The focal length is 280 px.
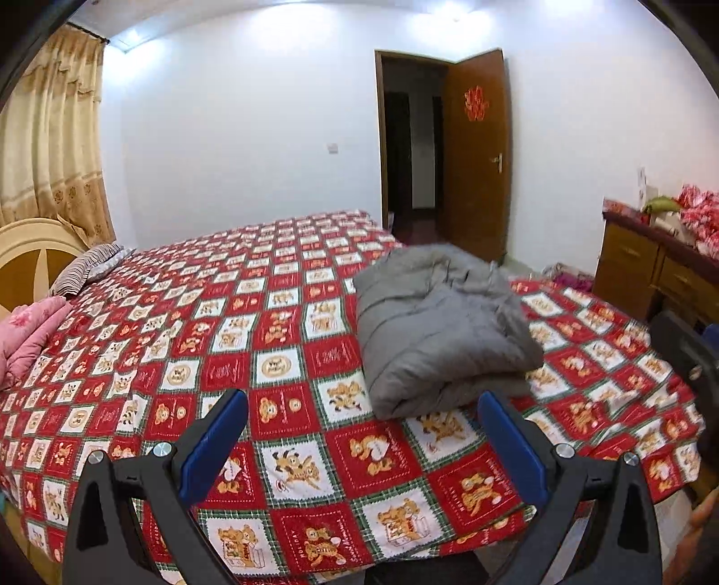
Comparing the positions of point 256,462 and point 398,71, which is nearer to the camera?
point 256,462

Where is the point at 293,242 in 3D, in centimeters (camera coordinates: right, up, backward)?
(-26.0, 19.8, -106.5)

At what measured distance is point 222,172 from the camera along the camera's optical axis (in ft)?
6.77

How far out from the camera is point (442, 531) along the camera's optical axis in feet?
0.68

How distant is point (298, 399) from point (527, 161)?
2.30 m

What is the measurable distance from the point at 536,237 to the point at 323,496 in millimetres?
2260

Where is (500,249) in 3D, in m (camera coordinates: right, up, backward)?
(1.251, 0.400, -2.221)

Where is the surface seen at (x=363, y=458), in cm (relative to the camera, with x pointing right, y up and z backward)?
(0.4, -19.8, -28.9)

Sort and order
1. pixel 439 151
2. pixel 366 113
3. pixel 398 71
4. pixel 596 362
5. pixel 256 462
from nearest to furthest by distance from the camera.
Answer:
pixel 256 462, pixel 596 362, pixel 366 113, pixel 398 71, pixel 439 151

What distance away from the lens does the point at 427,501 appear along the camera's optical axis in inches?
9.55

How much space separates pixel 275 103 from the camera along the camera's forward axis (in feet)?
6.34

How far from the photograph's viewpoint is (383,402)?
12.19 inches

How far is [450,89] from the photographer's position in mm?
2166

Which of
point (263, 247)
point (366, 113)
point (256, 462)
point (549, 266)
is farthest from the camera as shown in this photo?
point (366, 113)

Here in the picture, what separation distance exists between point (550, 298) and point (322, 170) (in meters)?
2.22

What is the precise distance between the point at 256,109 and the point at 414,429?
8.418 ft

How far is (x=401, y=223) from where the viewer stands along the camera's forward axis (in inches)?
145.00

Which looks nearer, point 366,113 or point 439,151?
point 366,113

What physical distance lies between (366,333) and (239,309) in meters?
0.36

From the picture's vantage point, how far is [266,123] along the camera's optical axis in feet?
6.54

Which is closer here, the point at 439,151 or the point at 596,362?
the point at 596,362

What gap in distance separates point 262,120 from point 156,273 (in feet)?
5.82

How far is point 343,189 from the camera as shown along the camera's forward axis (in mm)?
2421
